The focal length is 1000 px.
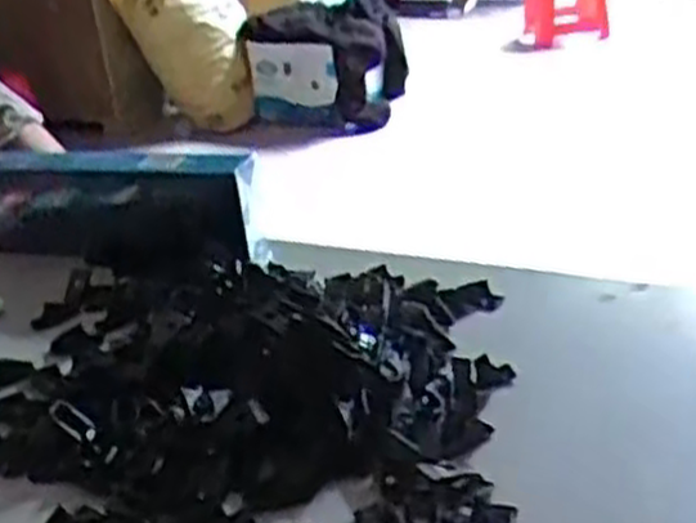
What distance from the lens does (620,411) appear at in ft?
2.13

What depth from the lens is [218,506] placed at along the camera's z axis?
584 millimetres

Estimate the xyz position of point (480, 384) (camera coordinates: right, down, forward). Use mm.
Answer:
(87, 81, 668)

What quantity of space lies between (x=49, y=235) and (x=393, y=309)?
432 millimetres

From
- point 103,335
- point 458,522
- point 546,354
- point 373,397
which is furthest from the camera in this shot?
point 103,335

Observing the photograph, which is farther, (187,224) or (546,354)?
(187,224)

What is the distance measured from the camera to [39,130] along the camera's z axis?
1172 mm

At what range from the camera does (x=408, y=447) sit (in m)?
0.61

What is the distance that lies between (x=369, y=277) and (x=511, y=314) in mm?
116

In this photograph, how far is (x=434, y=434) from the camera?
0.63m

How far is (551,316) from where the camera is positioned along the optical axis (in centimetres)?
75.5

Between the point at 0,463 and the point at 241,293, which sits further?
the point at 241,293

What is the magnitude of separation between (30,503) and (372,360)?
9.27 inches

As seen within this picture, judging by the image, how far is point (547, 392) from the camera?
2.225 feet

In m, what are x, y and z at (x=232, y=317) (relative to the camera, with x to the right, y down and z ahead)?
(-0.081, 0.039, 0.701)

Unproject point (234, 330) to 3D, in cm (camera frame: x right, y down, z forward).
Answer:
(-7.8, 4.7, 68.7)

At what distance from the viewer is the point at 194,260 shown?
86.5 centimetres

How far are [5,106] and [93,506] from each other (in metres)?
0.71

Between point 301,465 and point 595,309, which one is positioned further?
point 595,309

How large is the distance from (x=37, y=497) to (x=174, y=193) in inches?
12.92

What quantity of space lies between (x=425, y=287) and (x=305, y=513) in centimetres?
26.5

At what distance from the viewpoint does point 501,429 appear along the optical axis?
2.094 feet

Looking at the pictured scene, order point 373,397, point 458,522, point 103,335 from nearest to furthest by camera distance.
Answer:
point 458,522 → point 373,397 → point 103,335
